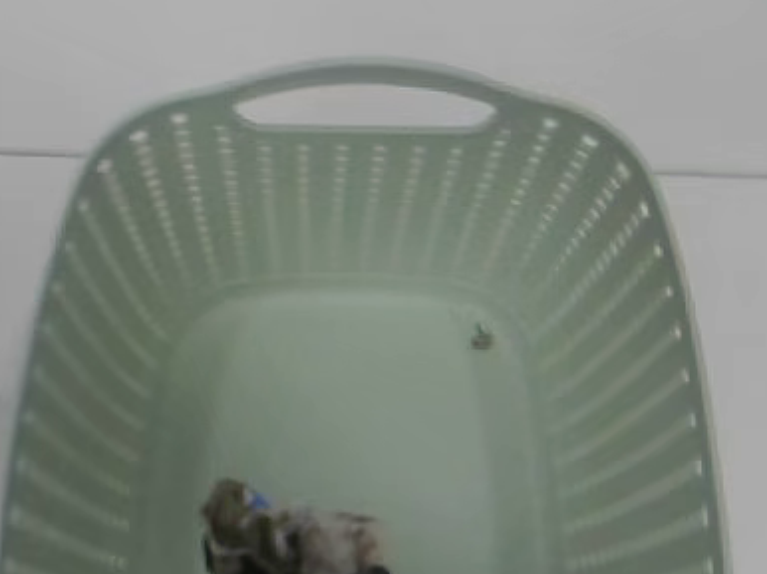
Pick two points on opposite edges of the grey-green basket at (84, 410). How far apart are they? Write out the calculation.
Real span ~ 15.5 cm
Edges: (10, 460), (715, 487)
Span in the image = sqrt((715 - 10)**2 + (487 - 460)**2) = 706 px
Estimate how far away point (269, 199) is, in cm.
28.0
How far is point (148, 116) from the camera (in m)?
0.235
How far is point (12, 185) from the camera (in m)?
0.336
